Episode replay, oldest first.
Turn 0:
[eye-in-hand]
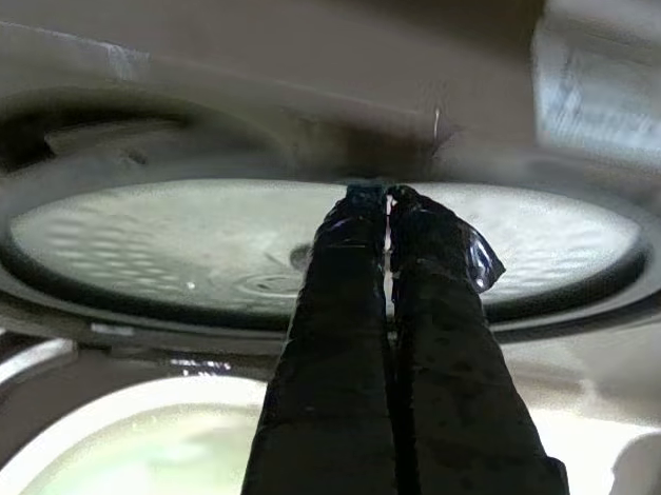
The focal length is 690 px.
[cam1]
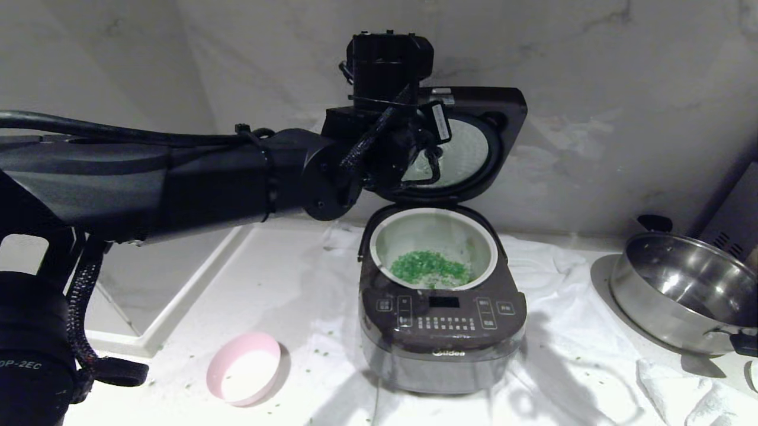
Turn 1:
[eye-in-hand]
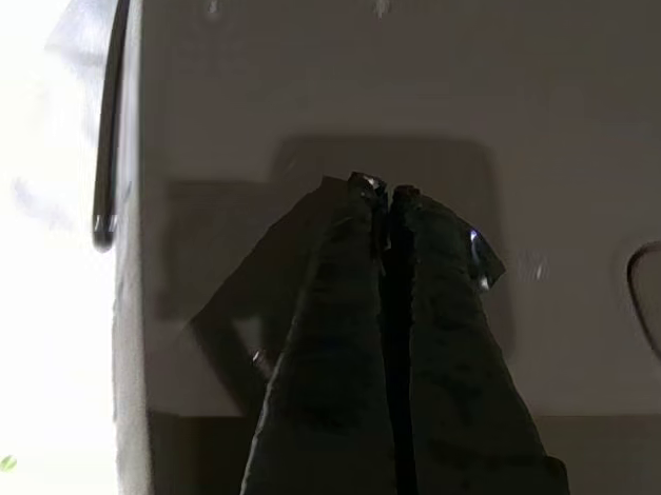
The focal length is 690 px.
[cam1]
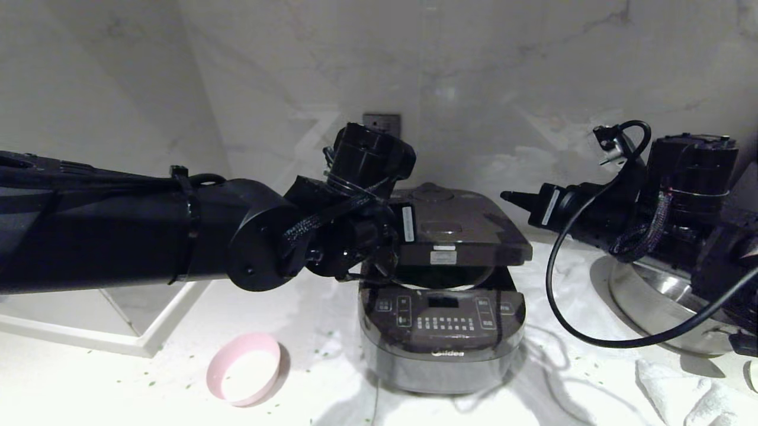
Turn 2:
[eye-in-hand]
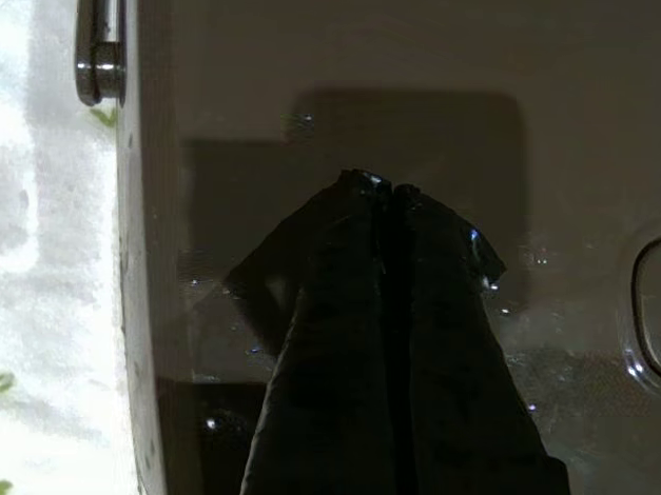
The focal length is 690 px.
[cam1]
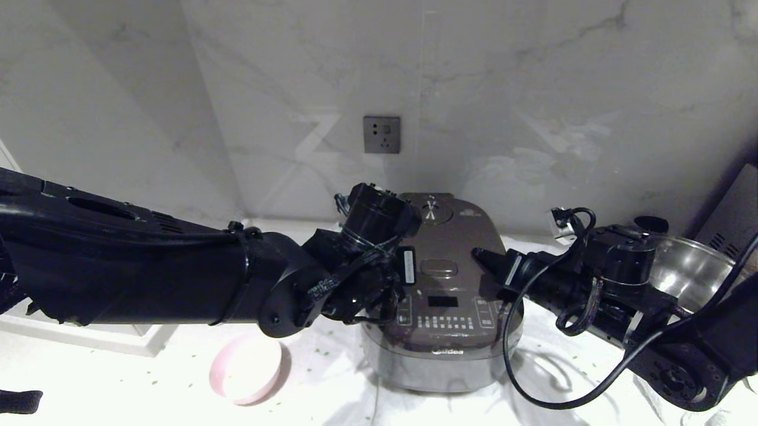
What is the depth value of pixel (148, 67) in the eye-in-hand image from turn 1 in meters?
~0.177 m

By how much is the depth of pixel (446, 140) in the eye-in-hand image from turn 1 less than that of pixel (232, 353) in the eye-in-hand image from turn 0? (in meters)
0.181 m

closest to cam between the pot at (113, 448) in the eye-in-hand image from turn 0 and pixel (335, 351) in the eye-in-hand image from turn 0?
pixel (335, 351) in the eye-in-hand image from turn 0

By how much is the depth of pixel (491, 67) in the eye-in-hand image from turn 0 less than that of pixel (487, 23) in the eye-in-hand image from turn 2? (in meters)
0.058 m

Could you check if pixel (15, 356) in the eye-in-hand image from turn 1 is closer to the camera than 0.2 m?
nope

